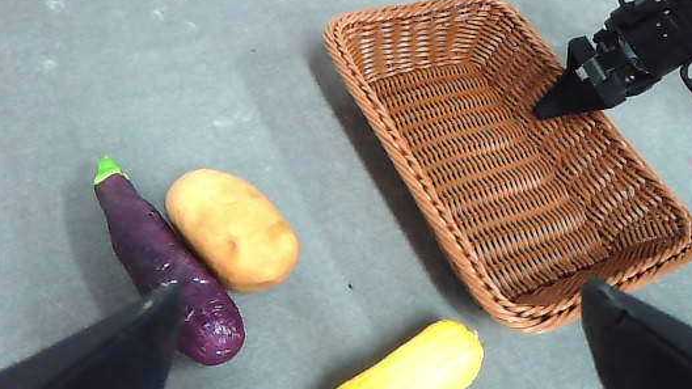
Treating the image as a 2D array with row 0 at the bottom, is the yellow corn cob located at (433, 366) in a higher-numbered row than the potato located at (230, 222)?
no

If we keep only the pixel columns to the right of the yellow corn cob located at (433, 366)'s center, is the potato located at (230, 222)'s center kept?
no

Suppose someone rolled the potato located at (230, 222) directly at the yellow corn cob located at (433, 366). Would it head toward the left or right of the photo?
right

